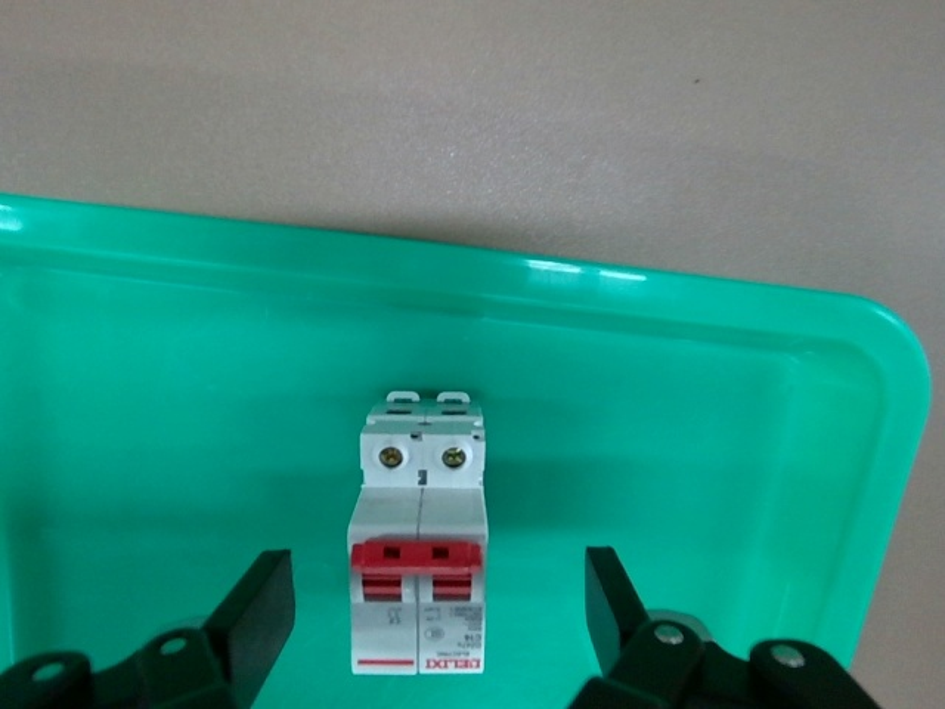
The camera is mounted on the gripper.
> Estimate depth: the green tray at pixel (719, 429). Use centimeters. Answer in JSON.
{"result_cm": 20.6}
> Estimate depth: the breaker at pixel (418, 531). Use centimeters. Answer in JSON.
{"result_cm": 14.2}
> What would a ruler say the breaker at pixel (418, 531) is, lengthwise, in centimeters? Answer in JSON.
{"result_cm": 8.4}
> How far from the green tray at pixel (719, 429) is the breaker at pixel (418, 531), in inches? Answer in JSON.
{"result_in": 4.8}
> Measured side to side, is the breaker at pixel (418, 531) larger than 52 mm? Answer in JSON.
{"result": false}
